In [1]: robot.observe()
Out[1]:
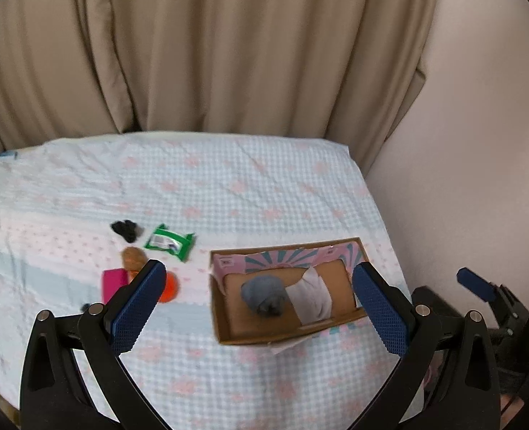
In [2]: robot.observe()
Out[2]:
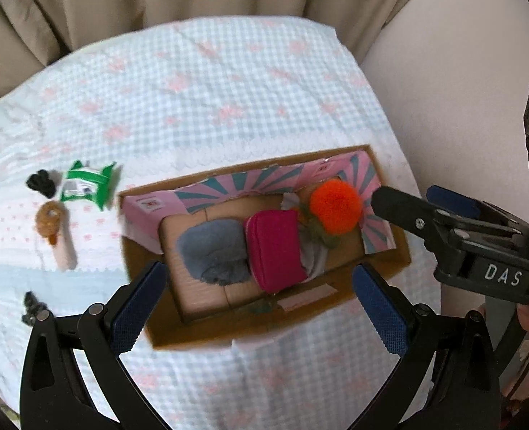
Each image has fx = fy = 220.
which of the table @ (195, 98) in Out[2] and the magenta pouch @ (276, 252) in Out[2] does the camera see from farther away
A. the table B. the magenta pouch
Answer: A
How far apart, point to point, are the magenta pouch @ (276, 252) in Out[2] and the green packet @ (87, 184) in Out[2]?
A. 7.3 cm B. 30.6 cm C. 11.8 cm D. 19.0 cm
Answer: B
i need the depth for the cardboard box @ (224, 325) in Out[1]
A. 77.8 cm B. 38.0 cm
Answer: B
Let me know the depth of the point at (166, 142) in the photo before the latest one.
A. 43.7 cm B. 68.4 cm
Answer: B
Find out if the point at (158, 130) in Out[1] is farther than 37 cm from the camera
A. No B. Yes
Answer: B
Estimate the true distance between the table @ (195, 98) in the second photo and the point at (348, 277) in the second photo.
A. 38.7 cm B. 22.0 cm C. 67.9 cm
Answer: A
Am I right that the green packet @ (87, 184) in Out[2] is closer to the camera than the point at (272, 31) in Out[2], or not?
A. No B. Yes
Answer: B
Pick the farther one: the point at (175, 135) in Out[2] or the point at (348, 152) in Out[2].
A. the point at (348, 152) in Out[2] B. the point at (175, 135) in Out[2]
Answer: B
